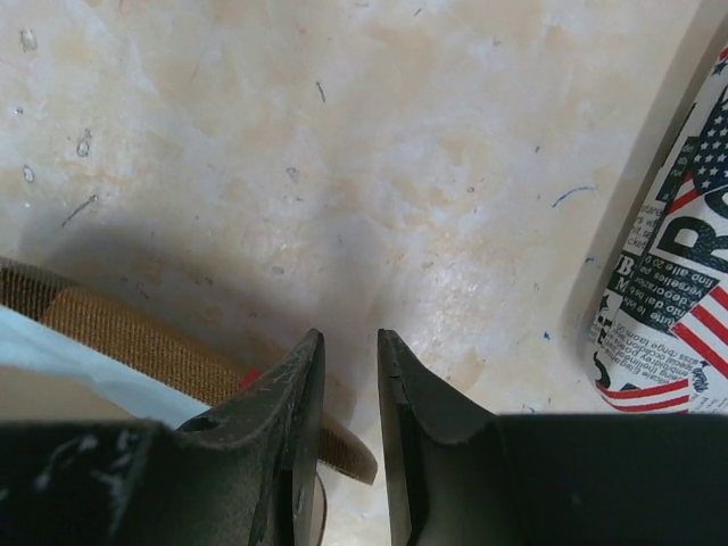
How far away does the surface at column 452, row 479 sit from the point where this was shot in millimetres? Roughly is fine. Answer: 51
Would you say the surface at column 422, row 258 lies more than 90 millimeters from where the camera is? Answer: Yes.
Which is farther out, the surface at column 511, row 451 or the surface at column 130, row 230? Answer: surface at column 130, row 230
